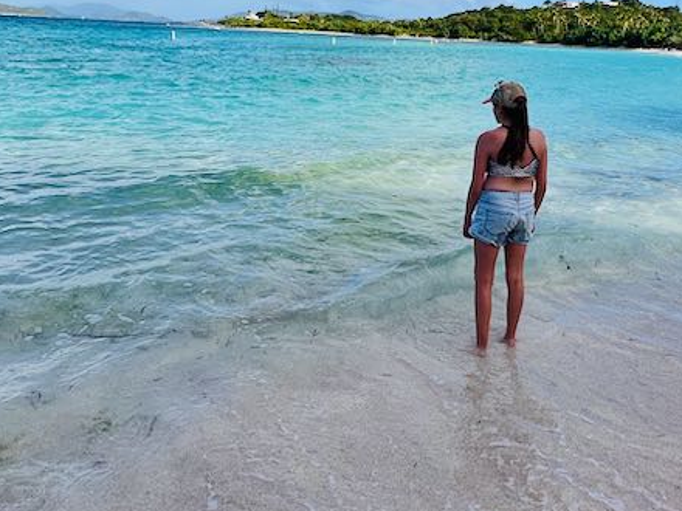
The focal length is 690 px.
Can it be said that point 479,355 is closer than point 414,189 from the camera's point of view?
Yes

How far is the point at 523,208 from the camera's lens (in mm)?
5740

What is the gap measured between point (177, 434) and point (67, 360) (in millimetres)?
1734

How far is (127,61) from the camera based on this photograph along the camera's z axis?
54.2 meters

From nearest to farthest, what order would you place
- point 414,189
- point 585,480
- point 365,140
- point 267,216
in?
point 585,480
point 267,216
point 414,189
point 365,140

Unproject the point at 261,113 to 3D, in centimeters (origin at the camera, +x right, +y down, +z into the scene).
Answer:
(-280, -521, 2455)

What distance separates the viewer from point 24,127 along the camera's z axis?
18970 millimetres

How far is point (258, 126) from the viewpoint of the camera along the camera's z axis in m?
21.3

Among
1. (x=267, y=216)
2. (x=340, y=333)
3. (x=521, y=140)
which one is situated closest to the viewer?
(x=521, y=140)

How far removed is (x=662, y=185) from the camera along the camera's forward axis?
13921 millimetres

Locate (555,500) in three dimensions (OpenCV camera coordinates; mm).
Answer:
(1276, 1407, 4166)

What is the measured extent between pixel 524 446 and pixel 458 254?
467cm

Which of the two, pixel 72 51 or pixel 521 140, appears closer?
pixel 521 140

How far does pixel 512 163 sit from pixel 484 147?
0.90 ft

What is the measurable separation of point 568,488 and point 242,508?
1.92 metres

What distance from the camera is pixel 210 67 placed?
51.8 m

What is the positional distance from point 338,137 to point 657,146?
32.0ft

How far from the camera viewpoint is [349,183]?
13.5 meters

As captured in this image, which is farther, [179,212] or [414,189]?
[414,189]

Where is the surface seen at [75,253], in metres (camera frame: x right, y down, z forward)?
(-3.25, -0.10, 8.90)

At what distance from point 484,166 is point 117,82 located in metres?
32.4

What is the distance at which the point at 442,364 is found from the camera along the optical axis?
5.99 m

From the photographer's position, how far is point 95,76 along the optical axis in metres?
37.9
